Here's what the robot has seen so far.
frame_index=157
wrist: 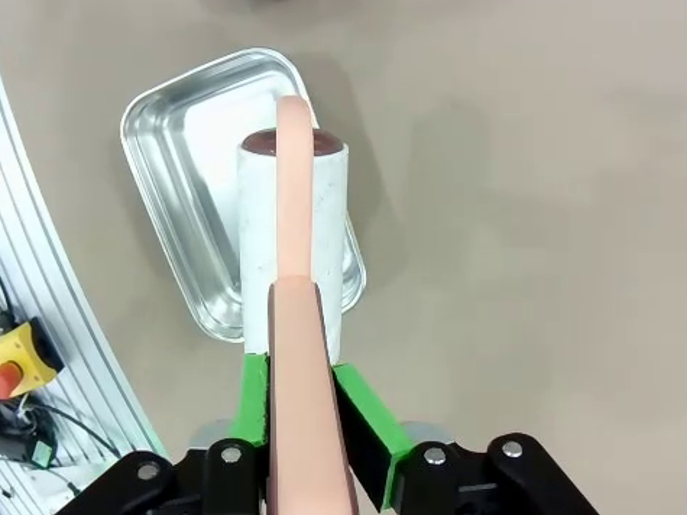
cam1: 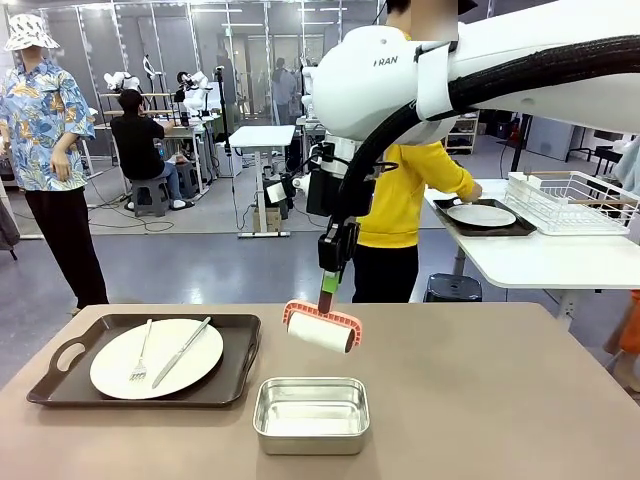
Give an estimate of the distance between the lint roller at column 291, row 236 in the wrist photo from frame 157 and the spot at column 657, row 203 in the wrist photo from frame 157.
343 mm.
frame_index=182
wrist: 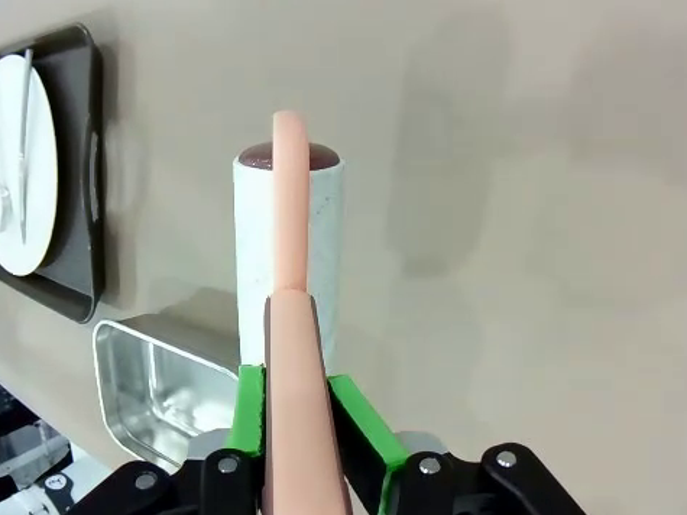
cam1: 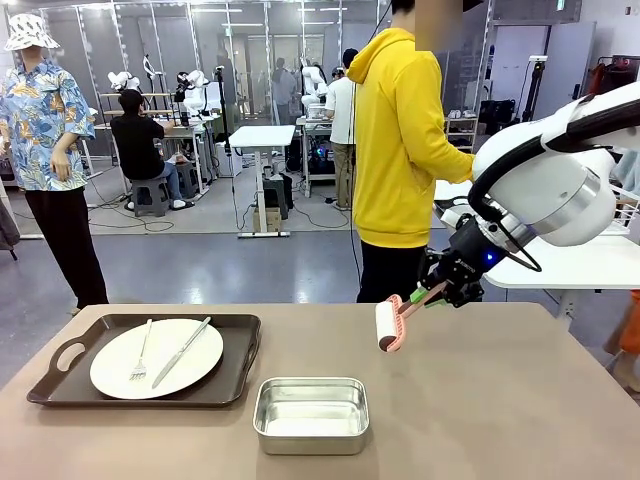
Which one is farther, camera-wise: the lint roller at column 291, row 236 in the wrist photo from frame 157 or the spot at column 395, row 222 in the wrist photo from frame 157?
The spot at column 395, row 222 in the wrist photo from frame 157.
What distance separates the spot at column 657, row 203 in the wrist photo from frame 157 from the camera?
374 mm.
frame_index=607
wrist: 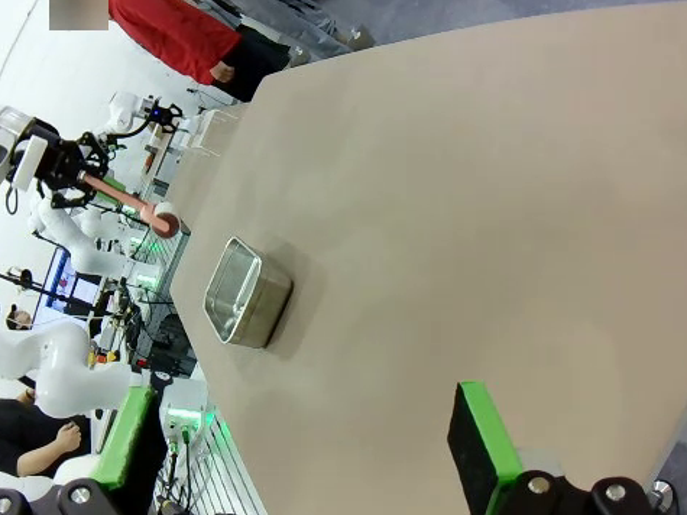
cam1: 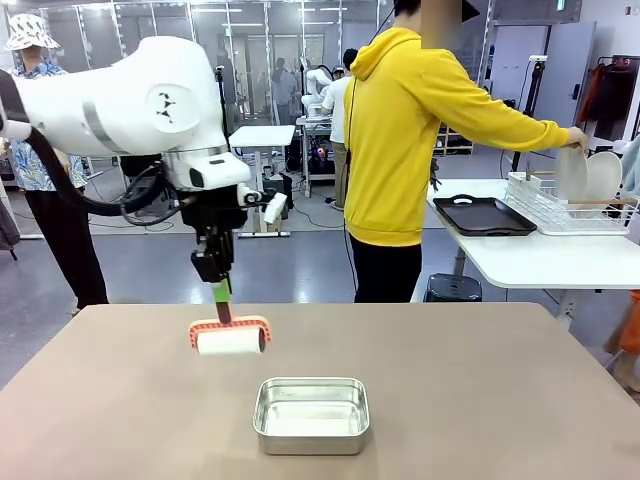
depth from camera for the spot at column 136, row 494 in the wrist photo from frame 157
89 mm.
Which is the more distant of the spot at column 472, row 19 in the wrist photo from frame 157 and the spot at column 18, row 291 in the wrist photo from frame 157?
The spot at column 18, row 291 in the wrist photo from frame 157.
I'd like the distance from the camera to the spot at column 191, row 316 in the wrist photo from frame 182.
420 mm.
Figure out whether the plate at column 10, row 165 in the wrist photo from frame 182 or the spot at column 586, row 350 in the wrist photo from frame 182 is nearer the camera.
The spot at column 586, row 350 in the wrist photo from frame 182.
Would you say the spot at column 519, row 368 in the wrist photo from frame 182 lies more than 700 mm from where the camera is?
No.
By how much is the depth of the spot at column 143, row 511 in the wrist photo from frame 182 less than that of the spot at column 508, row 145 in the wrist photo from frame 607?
357 mm.
